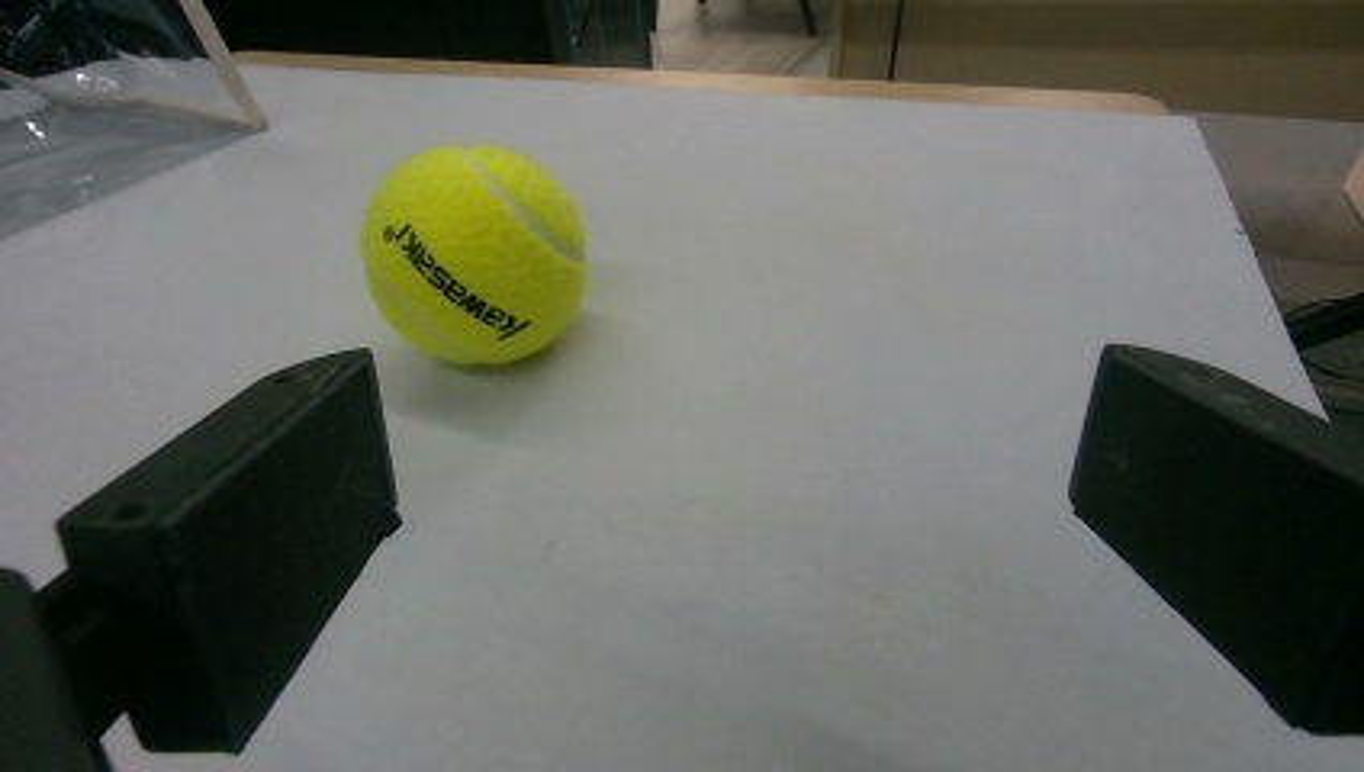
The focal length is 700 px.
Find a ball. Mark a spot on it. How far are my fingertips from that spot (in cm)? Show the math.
Where the fingertips would meet: at (736, 426), depth ≈ 11.2 cm
Ball: at (474, 252), depth ≈ 18.5 cm
Ahead = object depth − fingertip depth = 18.5 − 11.2 = 7.3 cm
Right of the fingertips ≈ -6.3 cm
Down from the fingertips ≈ -4.2 cm
Straight-line distance = √(ahead² + right² + down²) = √(7.3² + (-6.3)² + (-4.2)²) = 10.5 cm
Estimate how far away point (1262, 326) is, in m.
0.21
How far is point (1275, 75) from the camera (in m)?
1.22
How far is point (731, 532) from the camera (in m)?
0.17
